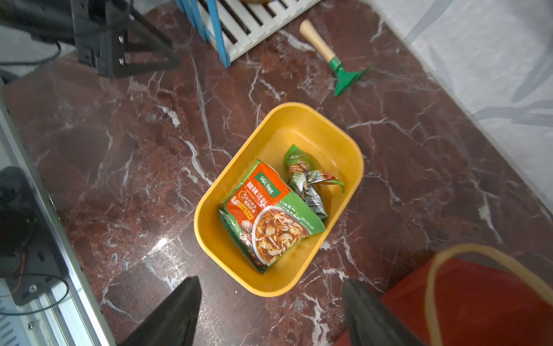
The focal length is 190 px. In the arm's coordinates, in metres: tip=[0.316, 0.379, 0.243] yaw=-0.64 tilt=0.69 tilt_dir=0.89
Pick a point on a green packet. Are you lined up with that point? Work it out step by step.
Green packet: pixel (268, 219)
Spot straight below the gripper: (266, 242)
Offset right in the picture ≈ 0.002 m
Offset up in the picture ≈ 0.033 m
Picture right, in the arm's axes = (cos(yaw), sin(yaw)) = (cos(-0.64), sin(-0.64)) = (0.802, -0.597)
Picture up, in the arm's axes = (-sin(yaw), cos(yaw)) = (0.597, 0.802)
Move = offset right × picture right + offset up × picture up = 0.002 × (0.802, -0.597) + 0.033 × (0.597, 0.802) = (0.021, 0.025) m
New position = tip + move = (0.316, 0.379) + (0.021, 0.025) = (0.337, 0.404) m
Length of the move = √(0.021² + 0.025²) = 0.033 m
Lined up (within 0.02 m)? 0.033 ≥ 0.02, so no
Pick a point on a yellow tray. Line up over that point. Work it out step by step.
Yellow tray: pixel (292, 124)
Spot straight below the gripper: (266, 242)
Offset right in the picture ≈ 0.041 m
Offset up in the picture ≈ 0.180 m
Picture right, in the arm's axes = (cos(yaw), sin(yaw)) = (cos(-0.64), sin(-0.64)) = (0.802, -0.597)
Picture up, in the arm's axes = (-sin(yaw), cos(yaw)) = (0.597, 0.802)
Move = offset right × picture right + offset up × picture up = 0.041 × (0.802, -0.597) + 0.180 × (0.597, 0.802) = (0.140, 0.120) m
New position = tip + move = (0.316, 0.379) + (0.140, 0.120) = (0.456, 0.499) m
Length of the move = √(0.140² + 0.120²) = 0.184 m
Lined up before moving (within 0.02 m)? 0.184 ≥ 0.02, so no
